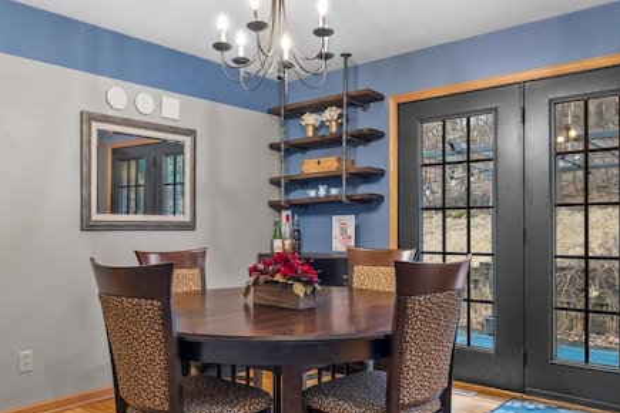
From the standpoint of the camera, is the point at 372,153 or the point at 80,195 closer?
the point at 80,195

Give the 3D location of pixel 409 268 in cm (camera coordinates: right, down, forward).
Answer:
(32, 20, 172)

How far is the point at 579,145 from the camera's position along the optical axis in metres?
3.36

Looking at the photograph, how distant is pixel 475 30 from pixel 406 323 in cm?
264

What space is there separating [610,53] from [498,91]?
2.23 feet

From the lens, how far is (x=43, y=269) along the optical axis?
3.17 m

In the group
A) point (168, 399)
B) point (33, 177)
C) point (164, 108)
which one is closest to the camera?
point (168, 399)

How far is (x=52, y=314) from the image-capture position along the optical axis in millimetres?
3200

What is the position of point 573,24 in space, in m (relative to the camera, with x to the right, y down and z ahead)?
(1.64, -1.13, 3.42)

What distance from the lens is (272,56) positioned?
3933 millimetres

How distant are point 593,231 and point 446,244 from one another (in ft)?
3.12

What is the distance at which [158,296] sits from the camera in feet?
5.46

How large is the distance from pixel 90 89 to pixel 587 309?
345 centimetres

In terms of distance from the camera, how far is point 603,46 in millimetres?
3303

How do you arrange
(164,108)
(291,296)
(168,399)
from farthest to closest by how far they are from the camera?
(164,108) → (291,296) → (168,399)

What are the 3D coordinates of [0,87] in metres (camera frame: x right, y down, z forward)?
(-1.77, -0.68, 3.02)

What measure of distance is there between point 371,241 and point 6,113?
2.68 meters

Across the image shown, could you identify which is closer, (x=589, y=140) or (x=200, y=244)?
(x=589, y=140)

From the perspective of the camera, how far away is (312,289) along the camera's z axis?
2.20 metres

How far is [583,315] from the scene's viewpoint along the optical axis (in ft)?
10.8

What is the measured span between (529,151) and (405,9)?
4.01 feet

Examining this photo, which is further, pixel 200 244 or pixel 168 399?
pixel 200 244

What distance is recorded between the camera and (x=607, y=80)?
328cm
